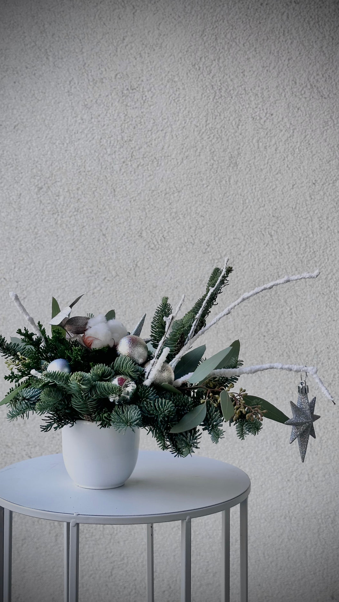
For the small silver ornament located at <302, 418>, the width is 0.2 ft.
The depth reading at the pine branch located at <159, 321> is 4.7 ft.
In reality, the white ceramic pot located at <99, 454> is 0.4 ft wide.
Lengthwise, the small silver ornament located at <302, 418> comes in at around 0.5 ft.
